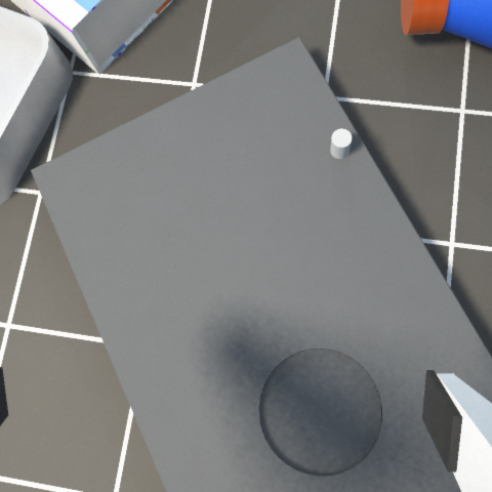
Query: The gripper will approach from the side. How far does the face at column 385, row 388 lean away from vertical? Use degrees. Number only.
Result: 90
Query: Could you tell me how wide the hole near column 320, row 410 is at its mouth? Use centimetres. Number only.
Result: 4.3
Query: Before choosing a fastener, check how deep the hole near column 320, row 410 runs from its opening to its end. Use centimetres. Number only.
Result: 0.3
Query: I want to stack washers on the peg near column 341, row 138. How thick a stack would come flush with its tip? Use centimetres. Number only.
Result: 1.1
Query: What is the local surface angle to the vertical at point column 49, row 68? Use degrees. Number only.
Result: 0
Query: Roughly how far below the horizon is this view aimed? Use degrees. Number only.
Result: 76
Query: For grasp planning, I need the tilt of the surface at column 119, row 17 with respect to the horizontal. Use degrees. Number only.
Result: 90
